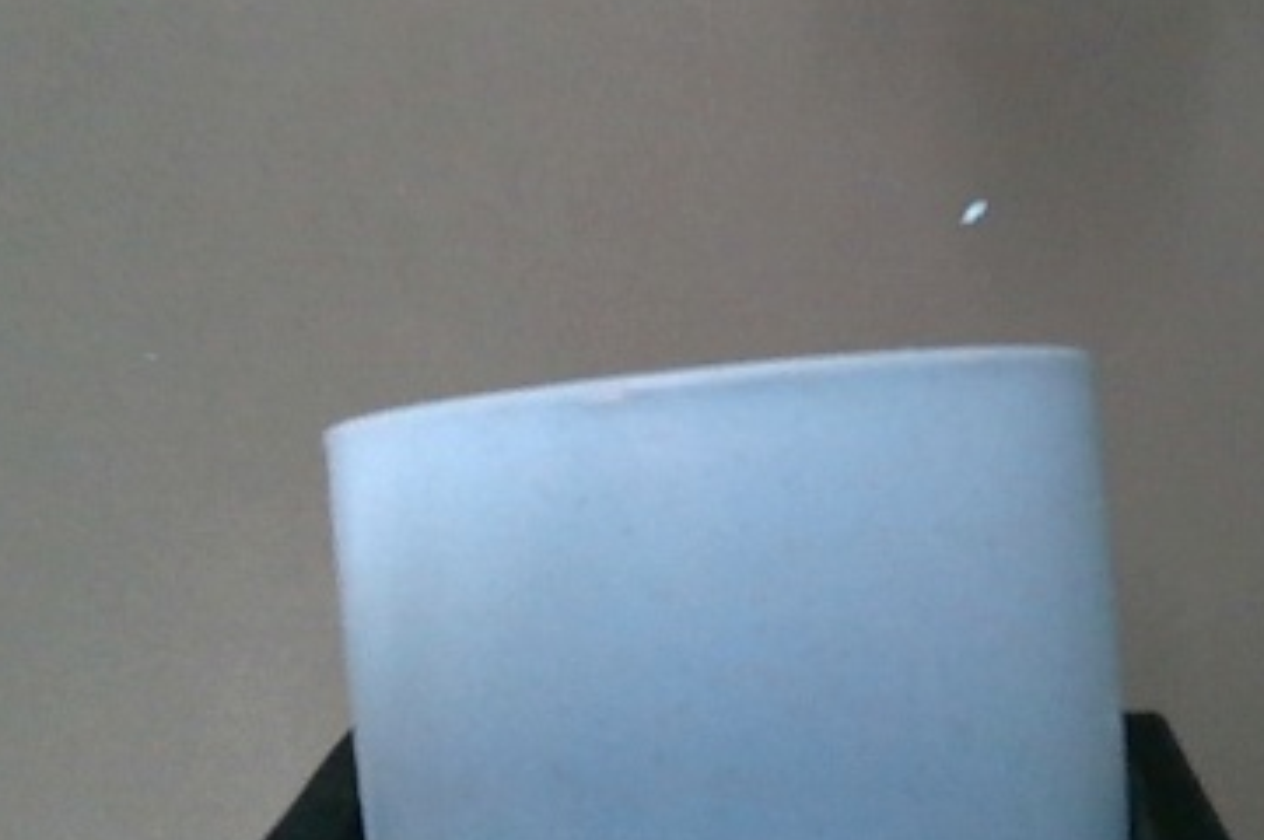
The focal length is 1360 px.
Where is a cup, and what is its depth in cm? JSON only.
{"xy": [733, 659], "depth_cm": 10.0}
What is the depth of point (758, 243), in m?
0.40
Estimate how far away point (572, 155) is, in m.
0.39
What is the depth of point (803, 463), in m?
0.10
